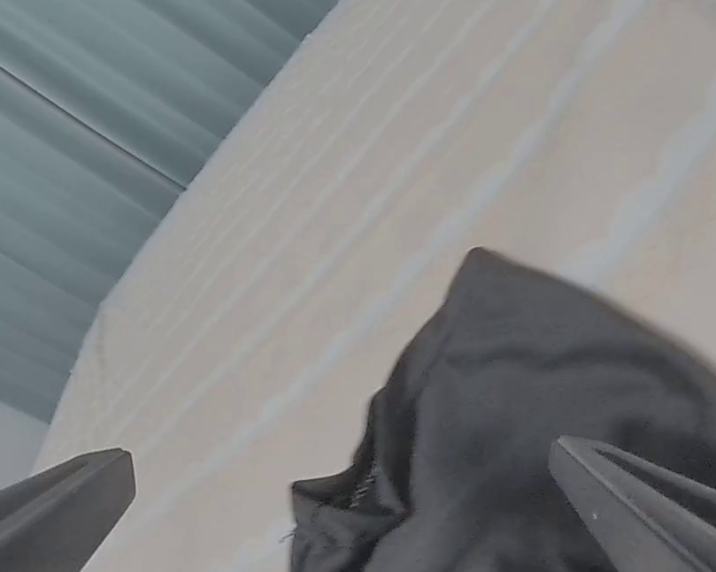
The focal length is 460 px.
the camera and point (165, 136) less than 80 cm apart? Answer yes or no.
No
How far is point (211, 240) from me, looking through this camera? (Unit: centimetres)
56.2
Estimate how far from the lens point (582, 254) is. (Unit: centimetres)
15.3
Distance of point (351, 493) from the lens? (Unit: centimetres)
17.6
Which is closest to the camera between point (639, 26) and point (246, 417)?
point (639, 26)
